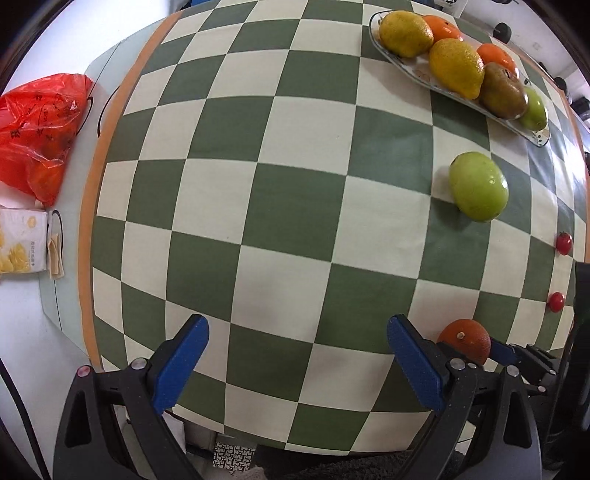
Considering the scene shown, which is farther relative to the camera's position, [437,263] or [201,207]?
[201,207]

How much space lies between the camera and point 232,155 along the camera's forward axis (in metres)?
0.192

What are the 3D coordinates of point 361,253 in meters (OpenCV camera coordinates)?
(0.054, 0.002, 0.182)

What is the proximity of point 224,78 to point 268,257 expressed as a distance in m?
0.207

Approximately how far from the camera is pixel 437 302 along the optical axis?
0.575 feet

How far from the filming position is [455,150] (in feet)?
0.544

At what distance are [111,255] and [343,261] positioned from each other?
27.6cm

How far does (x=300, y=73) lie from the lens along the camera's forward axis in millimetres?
181

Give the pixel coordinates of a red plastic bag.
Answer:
(37, 129)

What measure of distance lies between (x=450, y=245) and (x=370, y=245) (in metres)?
0.079

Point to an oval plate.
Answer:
(531,135)

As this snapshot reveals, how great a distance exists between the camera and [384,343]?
18.3cm

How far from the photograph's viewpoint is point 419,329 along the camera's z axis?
0.178 m

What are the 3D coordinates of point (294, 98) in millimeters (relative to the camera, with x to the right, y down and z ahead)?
(-2, -147, 183)

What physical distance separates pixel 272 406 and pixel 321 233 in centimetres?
18.6

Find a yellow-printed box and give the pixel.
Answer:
[20,240]

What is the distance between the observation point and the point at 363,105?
0.176m

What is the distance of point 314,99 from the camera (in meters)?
0.181

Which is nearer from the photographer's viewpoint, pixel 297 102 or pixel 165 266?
pixel 297 102
